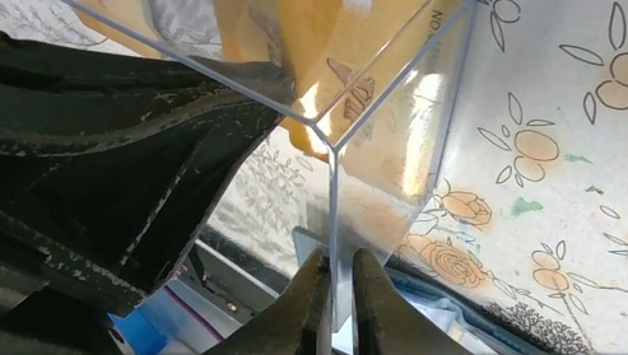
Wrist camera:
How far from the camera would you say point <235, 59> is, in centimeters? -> Its depth is about 21.0 centimeters.
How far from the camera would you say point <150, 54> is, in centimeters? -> Its depth is about 25.4 centimeters.
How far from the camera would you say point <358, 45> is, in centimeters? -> Its depth is about 16.0 centimeters.
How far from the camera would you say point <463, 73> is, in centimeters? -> Its depth is about 15.1 centimeters.
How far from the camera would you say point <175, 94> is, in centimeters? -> Its depth is about 14.5 centimeters.
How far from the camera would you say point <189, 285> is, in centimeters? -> Its depth is about 51.3 centimeters.
